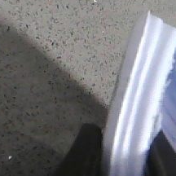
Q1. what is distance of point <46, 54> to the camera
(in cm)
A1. Around 27.8 centimeters.

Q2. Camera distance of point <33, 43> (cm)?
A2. Close to 26.8 centimeters.

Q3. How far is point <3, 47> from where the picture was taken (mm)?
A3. Approximately 244 millimeters.

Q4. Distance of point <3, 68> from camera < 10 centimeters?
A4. no

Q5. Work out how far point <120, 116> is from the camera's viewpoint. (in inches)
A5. Around 3.8 inches.

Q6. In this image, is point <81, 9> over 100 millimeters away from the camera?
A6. yes

